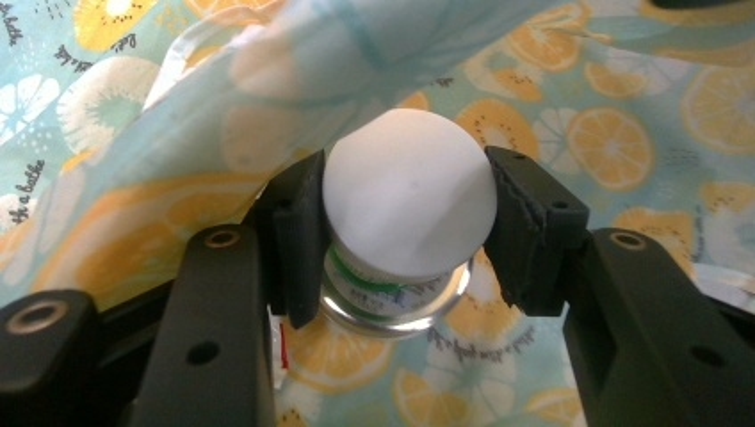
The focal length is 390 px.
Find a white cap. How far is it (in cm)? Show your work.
Pixel: (410, 184)
Endpoints: (327, 216), (491, 175)
Size in pixels = √((491 - 327)² + (216 - 175)²) = 169 px
Physical size ≈ 3.8 cm
Distance = focal length × physical size / size in pixels = 390 × 3.8 / 169 = 8.8 cm
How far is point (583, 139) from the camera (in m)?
0.206
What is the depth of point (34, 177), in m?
0.146
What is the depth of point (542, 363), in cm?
16.4
